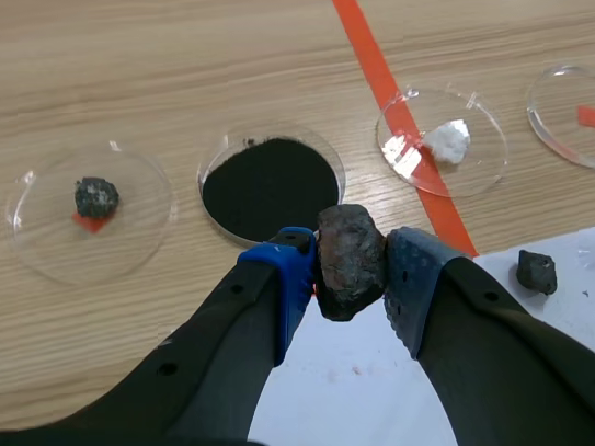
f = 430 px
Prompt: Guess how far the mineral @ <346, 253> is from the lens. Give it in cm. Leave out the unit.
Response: 13.6

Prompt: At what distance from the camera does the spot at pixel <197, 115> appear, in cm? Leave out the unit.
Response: 29.3

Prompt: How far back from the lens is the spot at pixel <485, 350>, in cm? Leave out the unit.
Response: 9.3

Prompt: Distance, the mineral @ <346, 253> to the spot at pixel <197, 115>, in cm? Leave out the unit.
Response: 19.6

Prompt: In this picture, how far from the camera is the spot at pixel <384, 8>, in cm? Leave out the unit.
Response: 35.9

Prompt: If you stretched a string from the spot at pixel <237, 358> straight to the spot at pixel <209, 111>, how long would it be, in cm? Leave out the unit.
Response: 23.3

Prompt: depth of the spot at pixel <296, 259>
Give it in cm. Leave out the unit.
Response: 12.5

